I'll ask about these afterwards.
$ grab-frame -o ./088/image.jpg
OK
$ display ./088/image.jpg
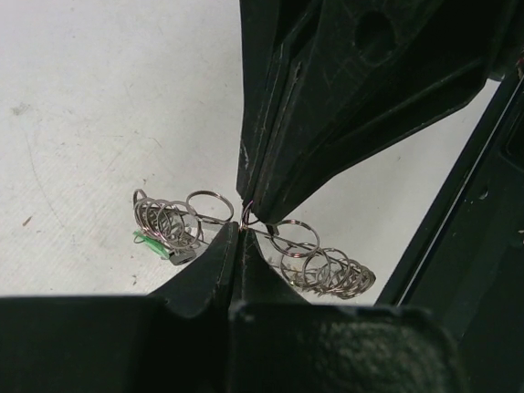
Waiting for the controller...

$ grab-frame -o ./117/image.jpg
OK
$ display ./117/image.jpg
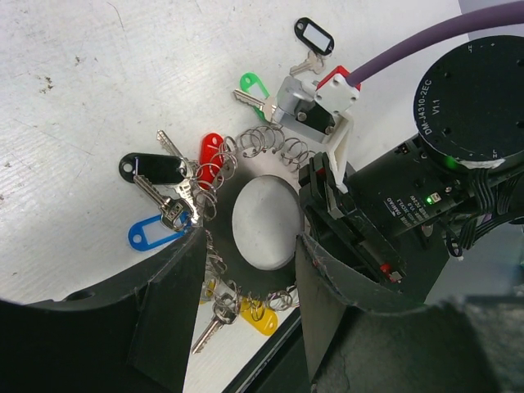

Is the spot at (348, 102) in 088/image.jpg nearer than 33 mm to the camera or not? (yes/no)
No.
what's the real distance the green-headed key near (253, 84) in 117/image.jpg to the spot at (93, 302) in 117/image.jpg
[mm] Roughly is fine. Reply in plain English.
It comes to 262 mm.
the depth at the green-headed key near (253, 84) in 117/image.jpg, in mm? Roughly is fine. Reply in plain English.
About 293 mm from the camera.
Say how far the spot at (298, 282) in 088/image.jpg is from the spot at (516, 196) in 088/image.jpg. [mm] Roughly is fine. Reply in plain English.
approx 303 mm
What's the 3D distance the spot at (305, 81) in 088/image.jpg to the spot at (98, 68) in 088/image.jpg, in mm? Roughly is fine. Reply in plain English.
Somewhere around 405 mm.
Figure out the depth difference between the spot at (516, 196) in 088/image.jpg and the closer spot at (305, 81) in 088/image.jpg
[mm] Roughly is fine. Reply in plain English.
The spot at (516, 196) in 088/image.jpg is 328 mm farther back.
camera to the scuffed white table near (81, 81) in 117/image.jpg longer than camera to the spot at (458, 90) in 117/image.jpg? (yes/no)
Yes.
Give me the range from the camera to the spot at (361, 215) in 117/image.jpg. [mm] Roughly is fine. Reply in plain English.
It's 212 mm away.
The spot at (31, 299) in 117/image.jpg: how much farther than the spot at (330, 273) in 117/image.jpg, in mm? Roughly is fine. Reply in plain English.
Close to 103 mm.
